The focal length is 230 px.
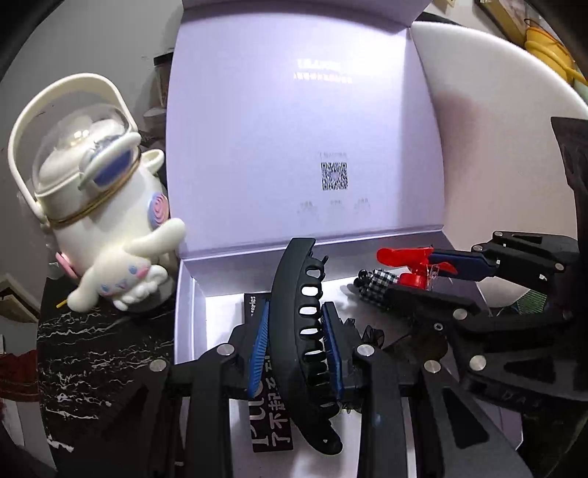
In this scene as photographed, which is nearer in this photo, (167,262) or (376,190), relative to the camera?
(167,262)

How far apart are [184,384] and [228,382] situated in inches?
0.65

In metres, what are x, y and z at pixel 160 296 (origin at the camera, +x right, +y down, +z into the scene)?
(-0.103, 0.037, 0.151)

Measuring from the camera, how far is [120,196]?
9.6 centimetres

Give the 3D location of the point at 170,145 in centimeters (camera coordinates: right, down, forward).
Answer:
(-8.0, -6.8, 12.1)

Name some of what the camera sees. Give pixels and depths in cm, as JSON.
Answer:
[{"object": "open box", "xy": [191, 313], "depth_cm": 13.7}]

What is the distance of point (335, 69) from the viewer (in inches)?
5.02

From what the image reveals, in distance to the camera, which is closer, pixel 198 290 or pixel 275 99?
pixel 275 99

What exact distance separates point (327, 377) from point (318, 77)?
0.190 metres

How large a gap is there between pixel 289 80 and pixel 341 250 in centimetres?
13.0

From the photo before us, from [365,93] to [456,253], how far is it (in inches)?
5.14

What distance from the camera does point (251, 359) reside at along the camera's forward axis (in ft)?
0.249

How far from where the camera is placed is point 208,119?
0.122 meters

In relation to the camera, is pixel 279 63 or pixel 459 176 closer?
pixel 279 63

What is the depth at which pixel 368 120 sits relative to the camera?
140mm

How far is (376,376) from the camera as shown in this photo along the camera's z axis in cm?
6.4

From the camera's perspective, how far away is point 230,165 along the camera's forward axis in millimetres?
132

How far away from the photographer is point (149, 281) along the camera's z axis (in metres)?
0.121
